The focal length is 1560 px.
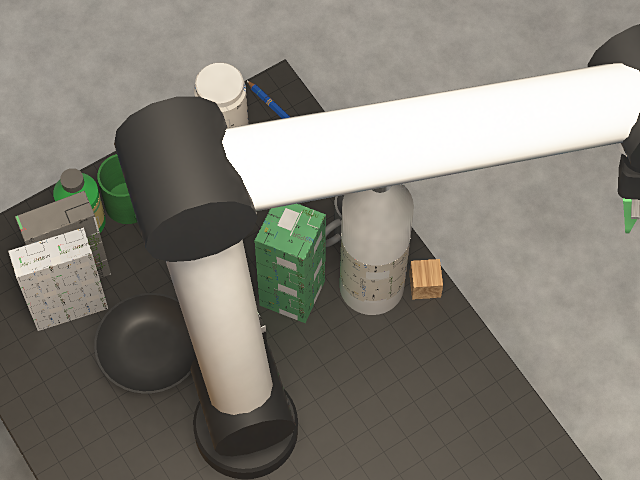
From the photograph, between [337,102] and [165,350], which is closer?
[165,350]

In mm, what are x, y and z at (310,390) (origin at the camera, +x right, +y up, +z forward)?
(-13, -198, 2050)

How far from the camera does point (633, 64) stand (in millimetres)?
1515

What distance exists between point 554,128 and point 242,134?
303 mm

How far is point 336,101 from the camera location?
3264mm

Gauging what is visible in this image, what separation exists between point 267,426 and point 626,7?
182.1 cm

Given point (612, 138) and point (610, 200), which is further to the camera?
point (610, 200)

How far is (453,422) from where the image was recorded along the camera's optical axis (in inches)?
79.95

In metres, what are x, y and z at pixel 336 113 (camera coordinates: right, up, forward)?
(0.015, 0.116, 1.425)

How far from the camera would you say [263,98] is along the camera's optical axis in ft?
7.35

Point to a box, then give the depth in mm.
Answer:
(59, 279), 1978 mm

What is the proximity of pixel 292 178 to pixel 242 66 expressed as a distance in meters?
1.94

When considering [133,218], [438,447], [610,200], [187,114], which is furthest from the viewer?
[610,200]

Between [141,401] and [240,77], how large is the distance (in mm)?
459

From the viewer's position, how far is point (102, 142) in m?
3.22

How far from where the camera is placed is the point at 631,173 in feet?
5.44

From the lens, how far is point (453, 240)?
3120 mm

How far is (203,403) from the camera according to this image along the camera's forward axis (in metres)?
1.90
